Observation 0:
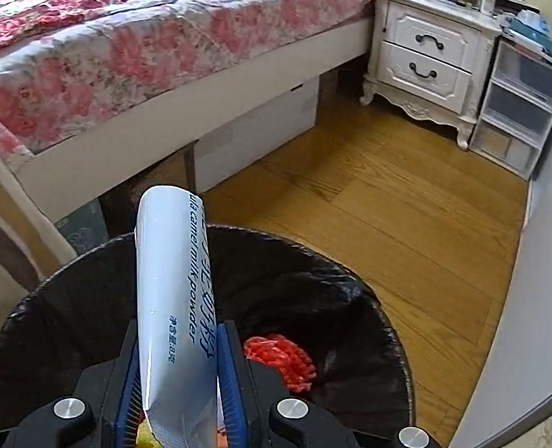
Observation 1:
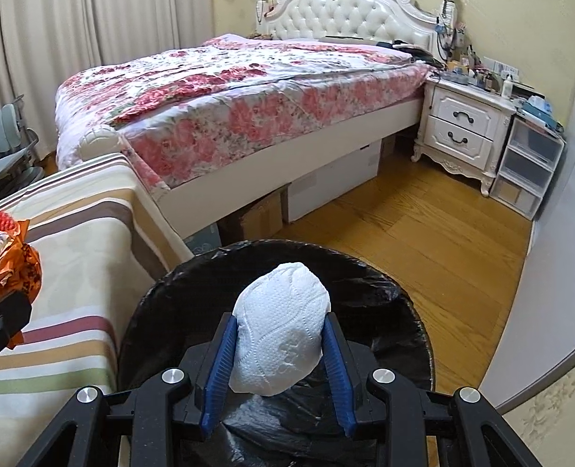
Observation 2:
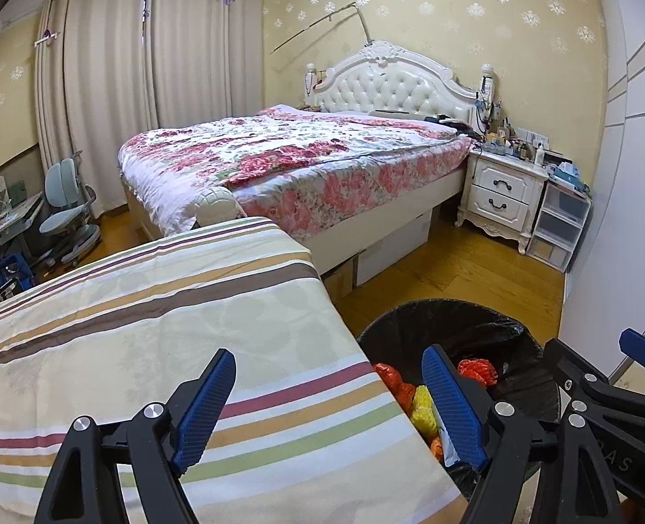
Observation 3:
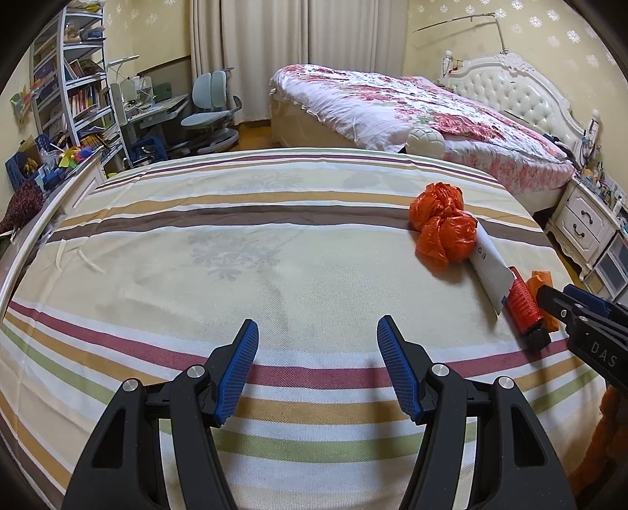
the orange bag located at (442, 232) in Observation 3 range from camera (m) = 0.16
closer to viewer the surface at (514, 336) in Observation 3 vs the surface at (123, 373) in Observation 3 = surface at (123, 373) in Observation 3
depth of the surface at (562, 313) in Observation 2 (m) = 1.00
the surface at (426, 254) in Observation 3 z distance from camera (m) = 0.18
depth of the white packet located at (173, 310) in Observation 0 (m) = 0.10
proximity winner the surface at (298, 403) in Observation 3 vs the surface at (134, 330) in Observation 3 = surface at (298, 403) in Observation 3
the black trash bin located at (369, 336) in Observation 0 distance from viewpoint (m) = 0.25
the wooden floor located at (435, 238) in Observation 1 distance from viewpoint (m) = 1.14
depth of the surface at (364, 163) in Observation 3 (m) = 0.30
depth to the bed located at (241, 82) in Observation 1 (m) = 0.74
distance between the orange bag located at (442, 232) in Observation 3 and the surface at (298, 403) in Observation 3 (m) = 0.15
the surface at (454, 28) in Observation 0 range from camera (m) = 1.30
